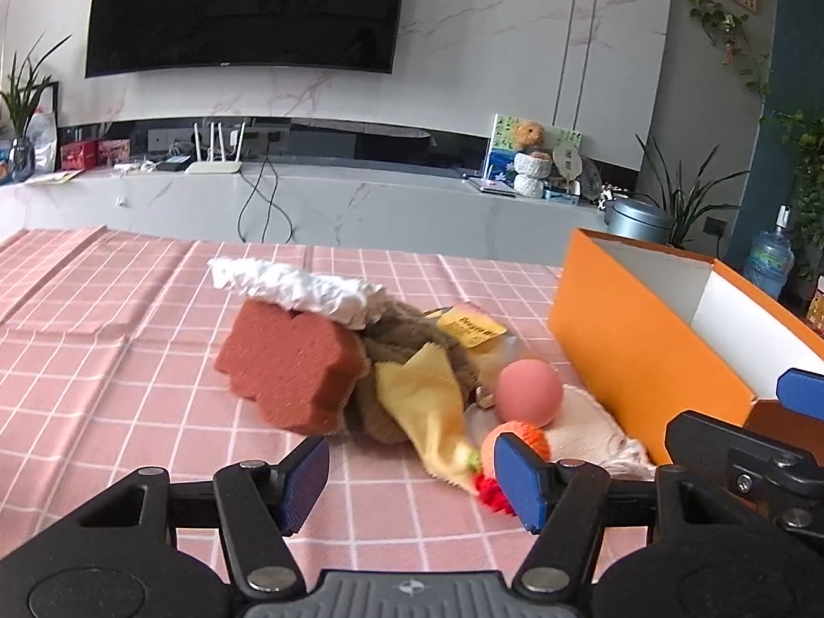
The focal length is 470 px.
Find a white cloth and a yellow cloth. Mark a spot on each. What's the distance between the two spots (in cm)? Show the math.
White cloth: at (354, 303), depth ≈ 27.8 cm
Yellow cloth: at (420, 393), depth ≈ 29.6 cm
Offset across the image ≈ 6.9 cm
Depth offset = 29.6 - 27.8 = 1.8 cm
Total distance = √(offset across the image² + depth offset²) = √(6.9² + 1.8²) = 7.1 cm
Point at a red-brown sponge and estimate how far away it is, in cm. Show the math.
Location: (299, 365)
Opposite edges: (265, 420), (315, 314)
Apparent size = √((315 - 265)² + (420 - 314)²) = 117 px
Actual size ≈ 7.2 cm
Distance = focal length × actual size / apparent size = 470 × 7.2 / 117 = 28.9 cm
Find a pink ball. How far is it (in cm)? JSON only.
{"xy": [531, 390], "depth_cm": 31.0}
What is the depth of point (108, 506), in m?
0.071
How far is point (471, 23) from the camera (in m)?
1.450
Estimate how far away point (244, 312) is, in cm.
32.4
